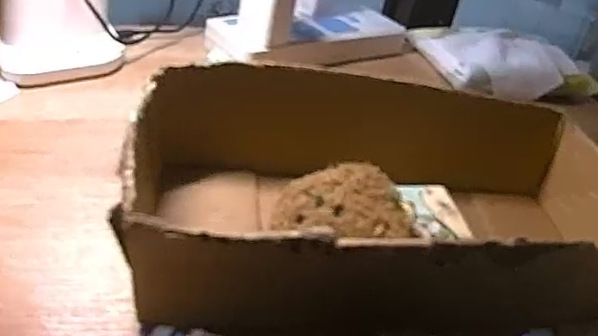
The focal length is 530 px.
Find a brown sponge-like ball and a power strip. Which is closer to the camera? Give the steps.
Brown sponge-like ball: at (341, 210), depth: about 23.1 cm
Power strip: at (309, 35), depth: about 44.2 cm
Depths: 23.1 < 44.2
Answer: brown sponge-like ball
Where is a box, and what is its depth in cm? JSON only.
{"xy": [353, 285], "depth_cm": 21.0}
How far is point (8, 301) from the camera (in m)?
0.204
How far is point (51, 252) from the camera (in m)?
0.234
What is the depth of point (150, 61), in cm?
40.4
